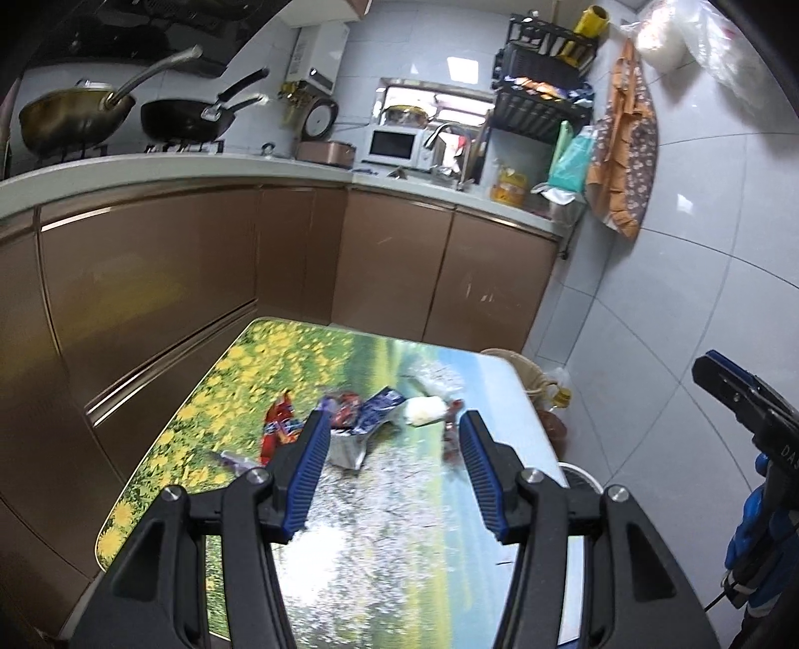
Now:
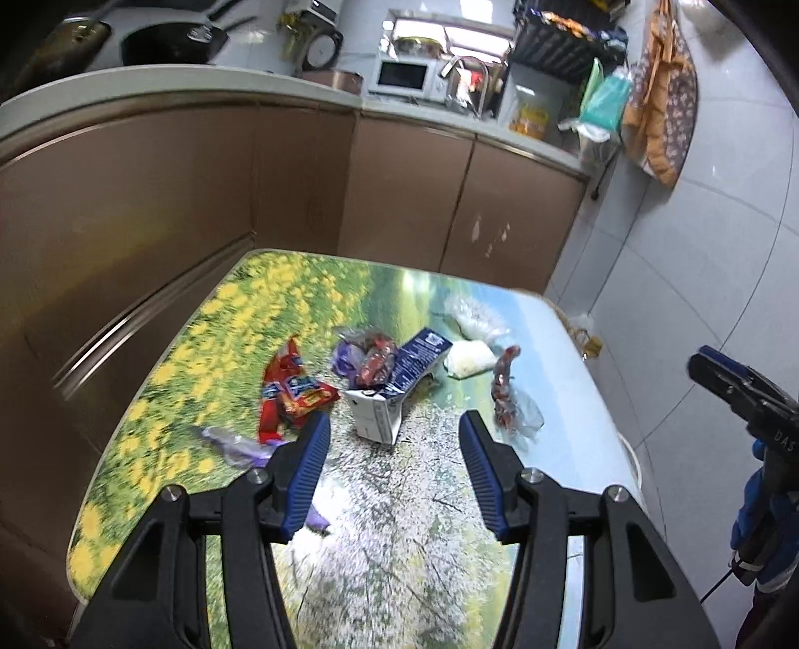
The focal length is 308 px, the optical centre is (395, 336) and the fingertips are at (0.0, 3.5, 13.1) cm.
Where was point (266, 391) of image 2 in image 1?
[267, 429]
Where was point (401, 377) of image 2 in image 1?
[365, 422]
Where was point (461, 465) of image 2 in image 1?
[410, 488]
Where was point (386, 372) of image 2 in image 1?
[353, 418]
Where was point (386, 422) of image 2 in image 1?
[352, 454]
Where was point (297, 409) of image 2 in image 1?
[289, 442]
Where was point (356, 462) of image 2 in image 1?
[330, 481]
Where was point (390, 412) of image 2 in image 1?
[356, 447]
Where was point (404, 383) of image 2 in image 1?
[367, 426]
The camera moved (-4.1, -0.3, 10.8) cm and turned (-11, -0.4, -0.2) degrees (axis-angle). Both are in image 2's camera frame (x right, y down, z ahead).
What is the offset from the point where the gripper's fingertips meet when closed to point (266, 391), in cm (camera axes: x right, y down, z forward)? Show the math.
Same point in image 1: (267, 429)
Lens distortion: too large to triangulate
Depth ≈ 24.7 cm
Right of the camera ≈ -11.1 cm
Down from the camera ≈ 4.8 cm
From the fingertips = (right, down, depth) - fingertips = (-11.1, 4.8, 24.7) - (0.0, 3.5, 13.1) = (-11.1, 1.3, 11.6) cm
Is that point where the fingertips would close? no
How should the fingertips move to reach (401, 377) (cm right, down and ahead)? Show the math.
Same point in image 1: (365, 422)
Lens distortion: small
Without the rotation = (365, 422) rotated by (11, 0.4, 0.2) degrees = (368, 361)
Shift in x = 368 - 401 = -33 px
Pixels from centre = 368 - 395 = -27 px
Depth = (focal length × move right - pixels from centre × move ahead) / shift = (308 × (-4.1) - (-27) × 10.8) / (-33) = (-1262.8 - (-291.6)) / (-33) = -971.2 / (-33) = 29.4 cm
Right of the camera = (x - centre x) × depth / focal length = (401 - 395) × 29.4 / 308 = 0.6 cm
Down from the camera = (y - centre y) × depth / focal length = (377 - 336) × 29.4 / 308 = 3.9 cm
From the fingertips = (right, down, depth) - fingertips = (0.6, 3.9, 29.4) - (0.0, 3.5, 13.1) = (0.6, 0.4, 16.3) cm
Is that point where the fingertips would close? no
